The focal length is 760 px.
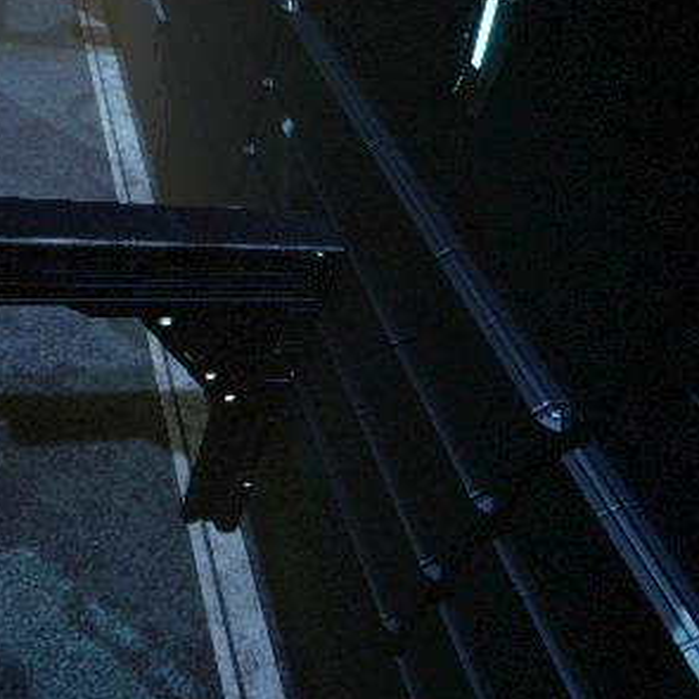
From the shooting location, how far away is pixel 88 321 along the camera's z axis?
12.1 meters

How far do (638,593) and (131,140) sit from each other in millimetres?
14837

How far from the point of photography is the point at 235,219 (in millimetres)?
6878

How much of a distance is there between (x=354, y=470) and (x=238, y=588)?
3.60 metres

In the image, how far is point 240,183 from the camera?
10.0 meters

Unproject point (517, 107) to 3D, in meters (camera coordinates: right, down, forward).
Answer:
(1.12, -1.65, 5.24)

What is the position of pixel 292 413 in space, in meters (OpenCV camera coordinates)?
(-0.67, 0.70, 8.43)

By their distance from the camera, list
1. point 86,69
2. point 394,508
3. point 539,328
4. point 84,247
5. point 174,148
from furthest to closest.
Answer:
point 86,69 > point 174,148 > point 394,508 > point 84,247 > point 539,328

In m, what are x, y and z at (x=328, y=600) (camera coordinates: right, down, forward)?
(-0.27, 2.68, 8.22)

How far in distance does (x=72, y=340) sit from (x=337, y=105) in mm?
6619

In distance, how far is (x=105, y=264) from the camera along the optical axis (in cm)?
628

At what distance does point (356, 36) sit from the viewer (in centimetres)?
730

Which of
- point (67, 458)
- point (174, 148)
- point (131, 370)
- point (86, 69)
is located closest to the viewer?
point (67, 458)

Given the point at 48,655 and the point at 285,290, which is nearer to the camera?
the point at 285,290

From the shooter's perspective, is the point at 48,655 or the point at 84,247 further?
the point at 48,655

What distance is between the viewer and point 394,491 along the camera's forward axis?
21.4 feet

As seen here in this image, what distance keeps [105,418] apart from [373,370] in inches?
225

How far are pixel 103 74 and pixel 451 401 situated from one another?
1569 centimetres

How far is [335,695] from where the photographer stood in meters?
8.12

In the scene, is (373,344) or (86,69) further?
(86,69)

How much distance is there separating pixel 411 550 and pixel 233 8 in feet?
25.7

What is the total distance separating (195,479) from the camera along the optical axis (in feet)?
31.1

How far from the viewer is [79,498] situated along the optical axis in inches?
389
